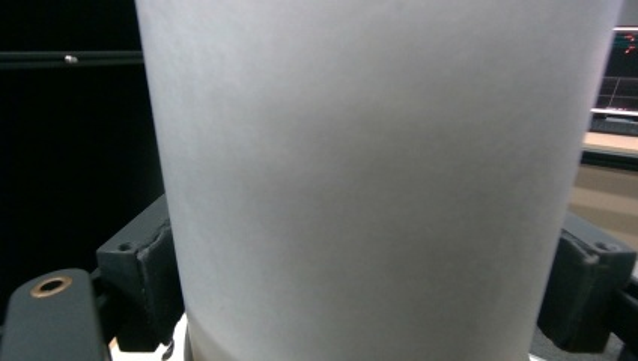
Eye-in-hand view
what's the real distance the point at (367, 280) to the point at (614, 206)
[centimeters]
160
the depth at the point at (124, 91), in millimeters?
1015
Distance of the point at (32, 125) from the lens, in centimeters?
85
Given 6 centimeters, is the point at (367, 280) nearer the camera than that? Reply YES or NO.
YES.
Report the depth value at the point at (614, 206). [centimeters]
121
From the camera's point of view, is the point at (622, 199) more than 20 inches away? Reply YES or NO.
YES.
